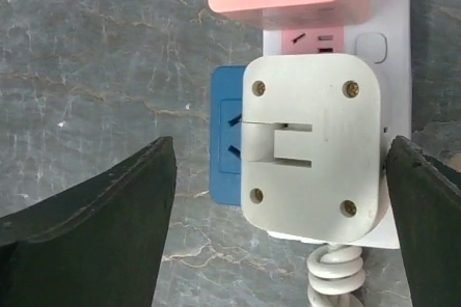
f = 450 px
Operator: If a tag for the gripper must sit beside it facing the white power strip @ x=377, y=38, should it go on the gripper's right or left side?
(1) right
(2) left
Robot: (1) right
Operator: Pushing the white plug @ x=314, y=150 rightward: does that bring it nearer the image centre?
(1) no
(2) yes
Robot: (1) no
